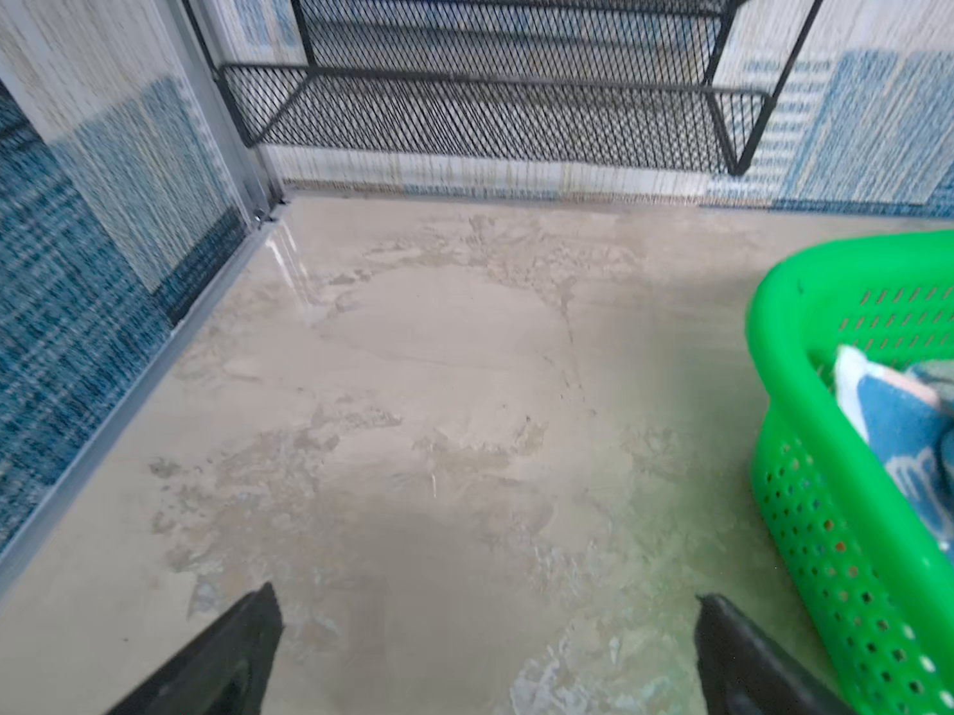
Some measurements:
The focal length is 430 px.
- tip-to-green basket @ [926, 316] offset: right: 20.3 cm, up: 2.1 cm, forward: 12.2 cm
